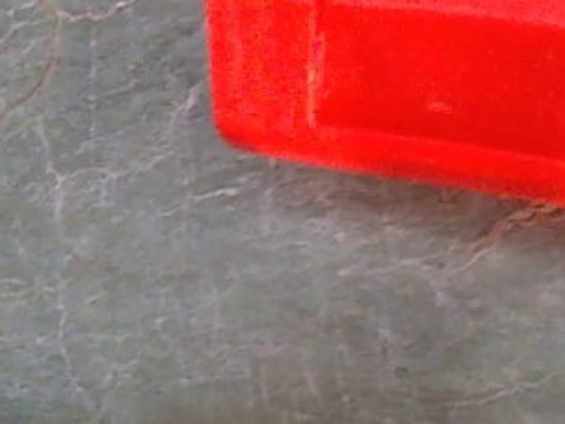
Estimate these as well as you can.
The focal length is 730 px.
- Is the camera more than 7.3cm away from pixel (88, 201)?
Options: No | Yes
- Yes
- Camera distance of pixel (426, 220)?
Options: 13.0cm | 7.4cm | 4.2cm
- 13.0cm
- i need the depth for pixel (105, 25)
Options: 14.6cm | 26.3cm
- 14.6cm
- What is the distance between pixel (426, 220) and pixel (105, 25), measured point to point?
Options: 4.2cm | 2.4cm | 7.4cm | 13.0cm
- 7.4cm
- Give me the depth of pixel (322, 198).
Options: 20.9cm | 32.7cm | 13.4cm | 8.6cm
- 13.4cm
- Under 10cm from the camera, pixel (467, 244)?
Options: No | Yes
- No
